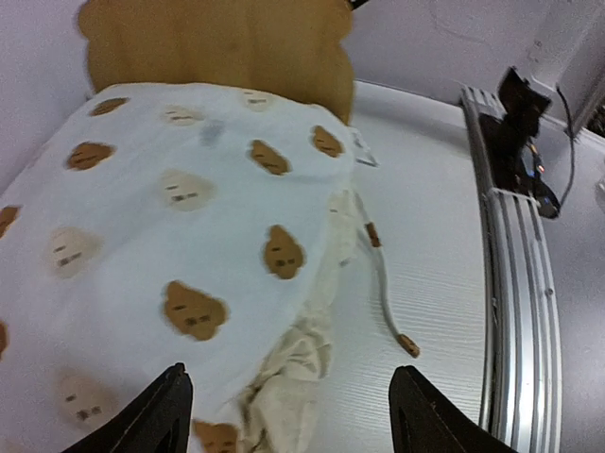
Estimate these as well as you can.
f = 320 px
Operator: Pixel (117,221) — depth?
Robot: 17.2cm.
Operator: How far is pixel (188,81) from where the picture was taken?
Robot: 36.7cm.
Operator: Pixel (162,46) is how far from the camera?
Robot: 33.1cm.
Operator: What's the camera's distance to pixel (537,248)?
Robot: 37.8cm.
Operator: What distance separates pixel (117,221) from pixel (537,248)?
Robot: 50.9cm.
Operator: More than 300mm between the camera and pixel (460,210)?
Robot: Yes.
